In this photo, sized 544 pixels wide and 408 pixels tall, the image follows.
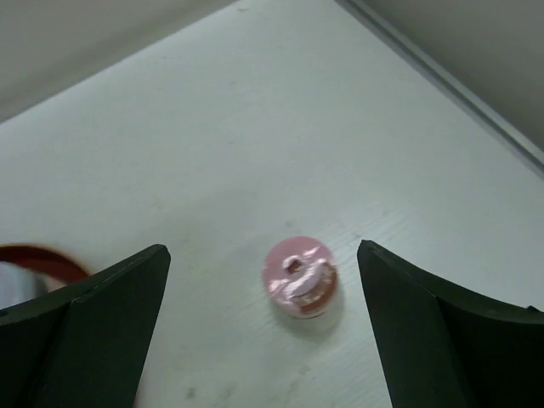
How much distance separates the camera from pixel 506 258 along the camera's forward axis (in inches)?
11.42

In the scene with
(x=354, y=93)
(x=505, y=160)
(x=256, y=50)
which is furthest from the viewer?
(x=256, y=50)

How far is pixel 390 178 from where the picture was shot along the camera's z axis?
0.337m

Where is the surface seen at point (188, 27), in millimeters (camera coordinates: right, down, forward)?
(-123, -259, 479)

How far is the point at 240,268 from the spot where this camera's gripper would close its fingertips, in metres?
0.177

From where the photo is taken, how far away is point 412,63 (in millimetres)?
398

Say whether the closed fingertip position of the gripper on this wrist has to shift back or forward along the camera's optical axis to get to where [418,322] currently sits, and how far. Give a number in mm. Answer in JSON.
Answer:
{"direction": "back", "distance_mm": 62}

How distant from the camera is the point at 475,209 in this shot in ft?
1.024

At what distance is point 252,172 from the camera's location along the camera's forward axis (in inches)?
14.25

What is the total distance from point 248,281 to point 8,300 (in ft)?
0.597

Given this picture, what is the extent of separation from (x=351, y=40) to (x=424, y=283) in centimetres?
40.9

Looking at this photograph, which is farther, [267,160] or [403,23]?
[403,23]

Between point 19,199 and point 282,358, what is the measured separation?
35.4cm

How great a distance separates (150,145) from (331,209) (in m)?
0.227

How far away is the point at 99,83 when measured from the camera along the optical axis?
0.455m

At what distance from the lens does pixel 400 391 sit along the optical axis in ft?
0.330

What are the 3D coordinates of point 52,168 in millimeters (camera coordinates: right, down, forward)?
(-270, -47, 403)

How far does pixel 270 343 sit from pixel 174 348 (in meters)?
0.087

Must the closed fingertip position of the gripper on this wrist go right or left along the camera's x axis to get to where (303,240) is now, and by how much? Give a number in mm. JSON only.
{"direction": "right", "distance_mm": 23}

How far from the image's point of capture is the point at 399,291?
10.1 cm

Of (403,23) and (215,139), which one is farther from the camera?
(403,23)

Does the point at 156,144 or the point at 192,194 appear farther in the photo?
the point at 156,144

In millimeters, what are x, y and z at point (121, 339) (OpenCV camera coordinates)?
(-47, 41, 104)

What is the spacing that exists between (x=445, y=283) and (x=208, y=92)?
388mm

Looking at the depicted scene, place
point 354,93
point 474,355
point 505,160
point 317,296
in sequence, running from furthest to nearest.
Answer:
point 354,93 > point 505,160 > point 317,296 > point 474,355

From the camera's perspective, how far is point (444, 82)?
0.382 meters

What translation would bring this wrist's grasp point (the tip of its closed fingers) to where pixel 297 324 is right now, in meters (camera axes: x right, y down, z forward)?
(0.026, 0.083, 0.142)
